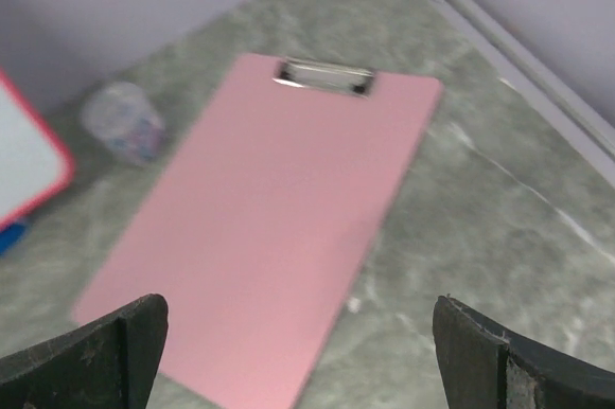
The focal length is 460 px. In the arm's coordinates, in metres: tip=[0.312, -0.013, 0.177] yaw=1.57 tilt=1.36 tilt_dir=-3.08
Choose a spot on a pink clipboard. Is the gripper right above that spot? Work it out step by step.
Pink clipboard: at (246, 241)
Spot straight below the gripper: (379, 400)
Gap right in the image ≈ -0.100 m
Gap up in the image ≈ 0.128 m
Image right, in the arm's axes = (cos(yaw), sin(yaw)) = (cos(1.57), sin(1.57)) = (0.001, 1.000)
Image up, in the arm's axes = (-sin(yaw), cos(yaw)) = (-1.000, 0.001)
Move = gap right × image right + gap up × image up = -0.100 × (0.001, 1.000) + 0.128 × (-1.000, 0.001) = (-0.128, -0.100) m
Goal = tip + move = (0.312, -0.013) + (-0.128, -0.100) = (0.184, -0.113) m
Length of the move = √((-0.128)² + (-0.100)²) = 0.162 m
Lined up (within 0.02 m)? 0.162 ≥ 0.02, so no
